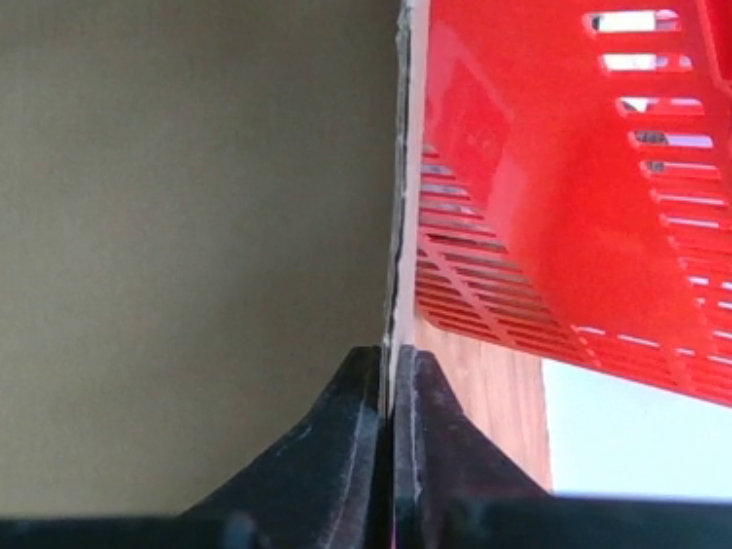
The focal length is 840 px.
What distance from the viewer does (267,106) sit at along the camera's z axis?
0.661ft

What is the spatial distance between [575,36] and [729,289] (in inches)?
5.05

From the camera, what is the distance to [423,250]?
39.4 centimetres

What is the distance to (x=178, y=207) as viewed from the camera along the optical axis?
216 millimetres

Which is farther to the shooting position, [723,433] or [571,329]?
[723,433]

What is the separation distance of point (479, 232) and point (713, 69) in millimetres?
165

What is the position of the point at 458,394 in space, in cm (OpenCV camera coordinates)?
(6.4, 8.2, 57.4)

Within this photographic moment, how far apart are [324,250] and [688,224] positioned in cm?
13.2

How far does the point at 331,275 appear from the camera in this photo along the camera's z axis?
0.635ft

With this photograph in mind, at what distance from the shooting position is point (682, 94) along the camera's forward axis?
20.4 cm

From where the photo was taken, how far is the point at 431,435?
9.9cm

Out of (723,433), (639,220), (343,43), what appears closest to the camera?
(343,43)

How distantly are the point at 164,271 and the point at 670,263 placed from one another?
0.584 feet

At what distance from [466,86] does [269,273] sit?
89mm

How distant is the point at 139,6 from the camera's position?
0.214 metres

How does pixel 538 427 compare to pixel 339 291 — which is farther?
pixel 538 427

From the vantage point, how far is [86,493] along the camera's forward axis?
0.773 feet

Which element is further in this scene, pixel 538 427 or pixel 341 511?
pixel 538 427

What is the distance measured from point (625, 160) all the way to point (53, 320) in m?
0.172

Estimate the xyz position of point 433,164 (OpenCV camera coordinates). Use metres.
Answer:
(0.025, -0.041, 0.308)

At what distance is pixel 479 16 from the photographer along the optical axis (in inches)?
8.45

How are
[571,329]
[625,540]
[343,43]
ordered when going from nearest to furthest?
[625,540]
[343,43]
[571,329]

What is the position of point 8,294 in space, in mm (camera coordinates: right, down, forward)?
(-103, 6, 243)
